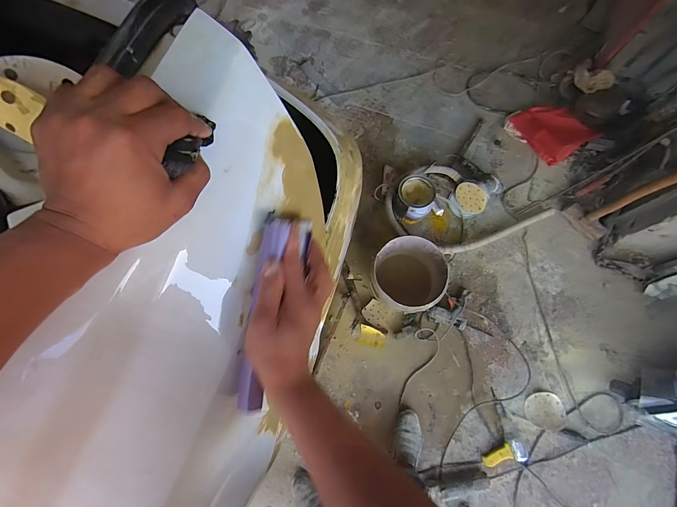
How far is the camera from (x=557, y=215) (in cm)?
139.5

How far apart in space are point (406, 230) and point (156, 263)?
48.13 inches

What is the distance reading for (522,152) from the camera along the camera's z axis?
60.48 inches

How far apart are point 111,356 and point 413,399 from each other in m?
1.16

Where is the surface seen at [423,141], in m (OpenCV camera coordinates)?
(0.410, -0.541, 1.575)

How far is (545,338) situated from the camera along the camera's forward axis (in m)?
1.29

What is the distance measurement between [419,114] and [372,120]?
0.779 ft

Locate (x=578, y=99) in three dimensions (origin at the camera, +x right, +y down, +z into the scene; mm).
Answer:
(1112, -715, 1504)

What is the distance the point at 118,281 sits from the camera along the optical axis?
301 millimetres

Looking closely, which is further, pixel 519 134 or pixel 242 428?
pixel 519 134

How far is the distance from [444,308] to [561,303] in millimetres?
497

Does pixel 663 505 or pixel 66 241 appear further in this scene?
pixel 663 505

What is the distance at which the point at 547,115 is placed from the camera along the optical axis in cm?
152.9

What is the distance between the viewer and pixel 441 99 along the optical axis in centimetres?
162.8

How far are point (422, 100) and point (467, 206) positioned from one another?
62.4 cm

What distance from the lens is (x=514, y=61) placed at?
1691 millimetres

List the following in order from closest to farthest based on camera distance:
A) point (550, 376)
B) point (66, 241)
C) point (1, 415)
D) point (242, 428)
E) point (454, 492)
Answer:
point (66, 241) < point (1, 415) < point (242, 428) < point (454, 492) < point (550, 376)

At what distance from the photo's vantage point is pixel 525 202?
145.3cm

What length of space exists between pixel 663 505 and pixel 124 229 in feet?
5.85

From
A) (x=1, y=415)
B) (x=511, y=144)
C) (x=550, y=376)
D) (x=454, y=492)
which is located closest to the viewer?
(x=1, y=415)

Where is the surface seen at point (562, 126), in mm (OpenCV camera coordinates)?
(1022, -579, 1480)

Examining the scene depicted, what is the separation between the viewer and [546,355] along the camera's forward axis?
1.27m

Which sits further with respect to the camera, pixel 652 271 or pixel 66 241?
pixel 652 271
